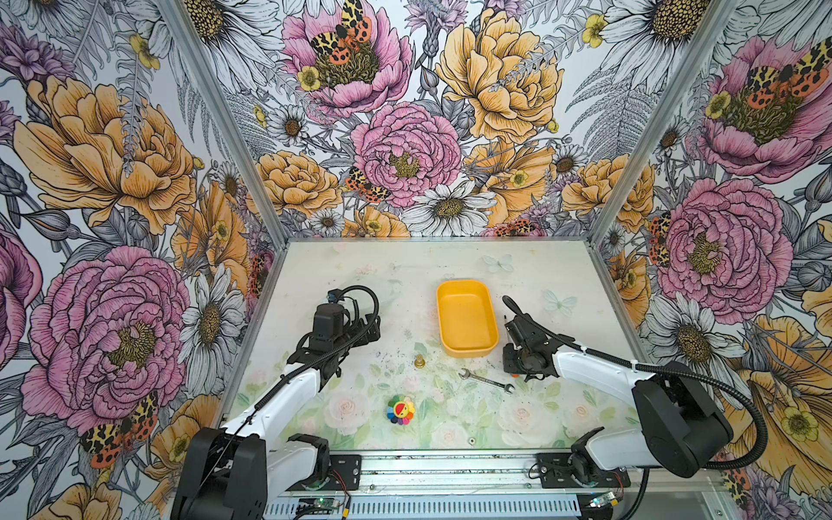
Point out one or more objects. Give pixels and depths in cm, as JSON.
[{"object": "rainbow flower toy", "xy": [401, 408], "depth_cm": 83.3}]
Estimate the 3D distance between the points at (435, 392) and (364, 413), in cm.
19.2
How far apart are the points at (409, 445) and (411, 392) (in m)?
0.127
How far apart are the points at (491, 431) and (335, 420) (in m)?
0.392
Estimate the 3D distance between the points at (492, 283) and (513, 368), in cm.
35.7
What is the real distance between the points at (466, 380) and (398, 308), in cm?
30.7
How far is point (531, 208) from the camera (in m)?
1.185
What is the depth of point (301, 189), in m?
1.108
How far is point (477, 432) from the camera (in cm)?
81.3
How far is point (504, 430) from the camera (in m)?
0.817
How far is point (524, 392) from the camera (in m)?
0.875
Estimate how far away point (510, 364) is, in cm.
82.7
